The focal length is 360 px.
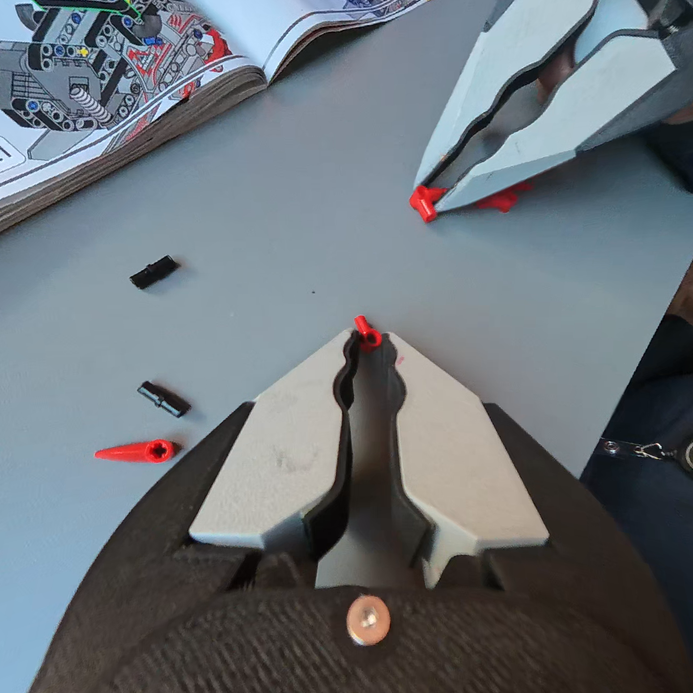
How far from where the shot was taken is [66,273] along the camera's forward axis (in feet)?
0.445

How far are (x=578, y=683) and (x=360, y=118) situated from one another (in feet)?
0.716

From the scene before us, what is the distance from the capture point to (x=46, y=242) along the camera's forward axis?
0.450 ft

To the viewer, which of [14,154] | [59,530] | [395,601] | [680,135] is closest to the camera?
[395,601]

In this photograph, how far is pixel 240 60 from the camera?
0.533 feet

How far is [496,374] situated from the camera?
169mm

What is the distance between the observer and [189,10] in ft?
0.536

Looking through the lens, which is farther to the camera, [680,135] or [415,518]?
[680,135]

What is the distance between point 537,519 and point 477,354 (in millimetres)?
114

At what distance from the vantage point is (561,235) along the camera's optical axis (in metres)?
0.207

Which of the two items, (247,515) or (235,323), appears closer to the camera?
(247,515)

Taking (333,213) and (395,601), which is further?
(333,213)

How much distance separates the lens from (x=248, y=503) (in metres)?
0.069

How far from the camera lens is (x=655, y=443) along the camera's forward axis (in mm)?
222

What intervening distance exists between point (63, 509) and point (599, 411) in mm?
229

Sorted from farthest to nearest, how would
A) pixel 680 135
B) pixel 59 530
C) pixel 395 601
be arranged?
1. pixel 680 135
2. pixel 59 530
3. pixel 395 601

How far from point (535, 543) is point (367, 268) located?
13.1 centimetres

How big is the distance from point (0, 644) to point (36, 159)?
149 mm

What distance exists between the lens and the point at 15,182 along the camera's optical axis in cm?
13.0

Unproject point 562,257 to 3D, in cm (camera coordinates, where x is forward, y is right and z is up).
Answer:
(20.2, 12.5, 5.1)

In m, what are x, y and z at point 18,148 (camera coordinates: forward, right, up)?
(0.135, -0.110, 0.066)

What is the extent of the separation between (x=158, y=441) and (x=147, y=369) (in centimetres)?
2.7

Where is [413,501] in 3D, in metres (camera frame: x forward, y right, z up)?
(0.067, 0.013, -0.030)
